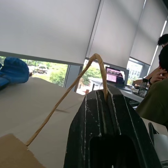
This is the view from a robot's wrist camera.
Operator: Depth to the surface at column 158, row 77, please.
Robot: 927 millimeters
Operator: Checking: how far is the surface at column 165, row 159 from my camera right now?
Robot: 200 millimeters
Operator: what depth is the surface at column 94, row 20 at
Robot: 1401 millimeters
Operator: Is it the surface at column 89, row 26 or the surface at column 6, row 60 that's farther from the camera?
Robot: The surface at column 89, row 26
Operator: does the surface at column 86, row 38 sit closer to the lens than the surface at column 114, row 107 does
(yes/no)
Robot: No
